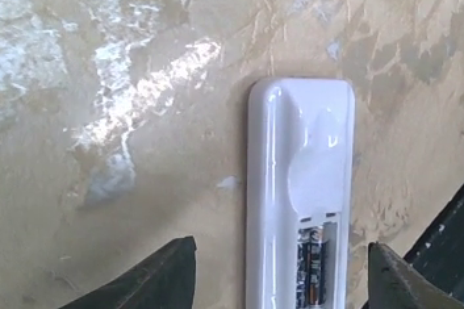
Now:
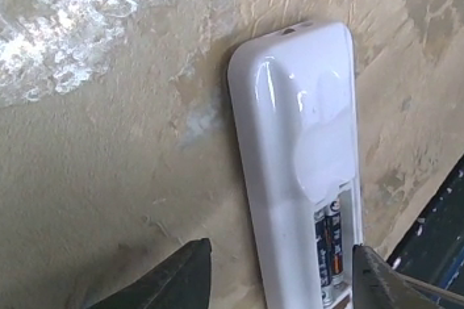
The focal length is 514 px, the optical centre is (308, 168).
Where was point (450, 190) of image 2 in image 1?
[428, 244]
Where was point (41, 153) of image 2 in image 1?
out of view
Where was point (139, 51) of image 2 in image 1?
[32, 128]
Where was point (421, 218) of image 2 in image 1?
hidden
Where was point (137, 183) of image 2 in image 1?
[38, 242]
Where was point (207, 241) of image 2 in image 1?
moved
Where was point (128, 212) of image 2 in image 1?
[31, 268]
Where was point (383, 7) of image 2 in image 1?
[308, 70]
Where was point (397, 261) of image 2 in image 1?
out of view
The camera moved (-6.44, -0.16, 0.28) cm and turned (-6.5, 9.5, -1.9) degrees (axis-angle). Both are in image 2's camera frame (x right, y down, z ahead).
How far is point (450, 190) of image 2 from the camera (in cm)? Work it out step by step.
Match in image 1: (428, 244)
Lens distortion: small
Without the rotation = (428, 244) rotated by (6.5, -9.5, 1.9) degrees = (338, 186)
Shift in x = 338 - 450 = -112 px
Pixels from centre = 338 - 308 = 30 px
Depth = (focal length * move right - pixels from centre * move ahead) / shift = (514 * (-6.44) - 30 * 0.28) / (-112) = (-3310.16 - 8.4) / (-112) = -3318.56 / (-112) = 29.6 cm
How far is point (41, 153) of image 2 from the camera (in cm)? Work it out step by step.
Match in image 1: out of view, so can't triangulate
Estimated depth: about 12.4 cm
